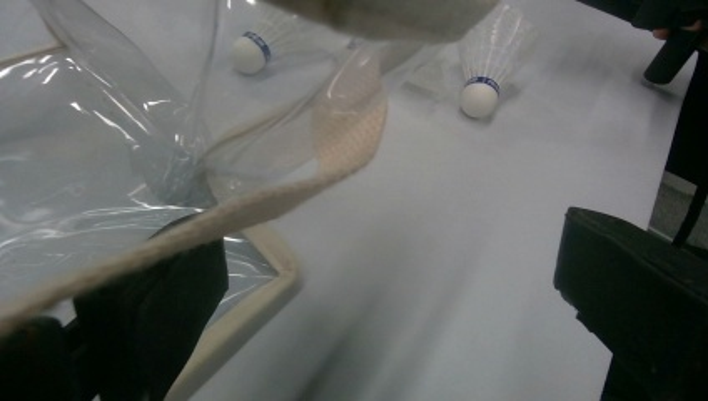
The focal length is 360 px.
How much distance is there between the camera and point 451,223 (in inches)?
8.14

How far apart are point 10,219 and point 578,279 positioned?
0.22m

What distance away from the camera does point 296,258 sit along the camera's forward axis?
17.7cm

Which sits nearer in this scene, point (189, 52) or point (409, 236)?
point (409, 236)

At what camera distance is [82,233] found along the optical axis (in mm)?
165

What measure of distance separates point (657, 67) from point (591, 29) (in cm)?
11.4

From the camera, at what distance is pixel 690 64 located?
0.38m

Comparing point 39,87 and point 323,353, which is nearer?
point 323,353

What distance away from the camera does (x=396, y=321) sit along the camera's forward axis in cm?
16.5

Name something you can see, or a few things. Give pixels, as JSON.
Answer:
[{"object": "cream trim strap", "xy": [252, 208]}]

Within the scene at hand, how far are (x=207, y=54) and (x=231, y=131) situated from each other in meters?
0.09

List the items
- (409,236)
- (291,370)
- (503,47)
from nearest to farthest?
(291,370) < (409,236) < (503,47)

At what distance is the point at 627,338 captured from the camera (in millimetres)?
69

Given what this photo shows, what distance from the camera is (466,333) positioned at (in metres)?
0.17

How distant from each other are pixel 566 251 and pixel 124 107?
0.808 feet

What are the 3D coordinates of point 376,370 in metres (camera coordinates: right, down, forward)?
(0.009, 0.071, 0.151)

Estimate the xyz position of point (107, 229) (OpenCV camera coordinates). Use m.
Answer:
(-0.115, 0.014, 0.168)

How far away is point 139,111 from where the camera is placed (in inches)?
8.76
